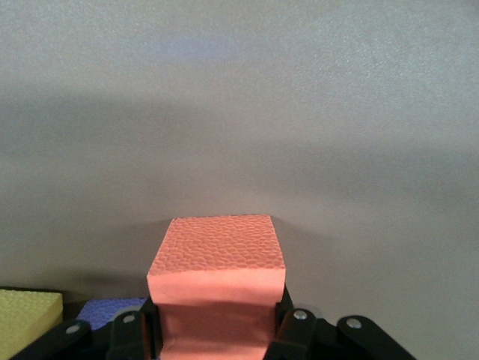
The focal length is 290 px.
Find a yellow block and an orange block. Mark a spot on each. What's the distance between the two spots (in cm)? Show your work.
Yellow block: pixel (28, 313), depth ≈ 17.3 cm
Orange block: pixel (215, 277), depth ≈ 12.3 cm
Offset in the image plane ≈ 12.3 cm
Depth offset = 17.3 - 12.3 = 5.0 cm
Distance = sqrt(offset in the image plane^2 + depth offset^2) = sqrt(12.3^2 + 5.0^2) = 13.3 cm
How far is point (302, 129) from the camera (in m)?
0.161
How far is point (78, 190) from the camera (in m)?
0.168
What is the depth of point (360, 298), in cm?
19.8
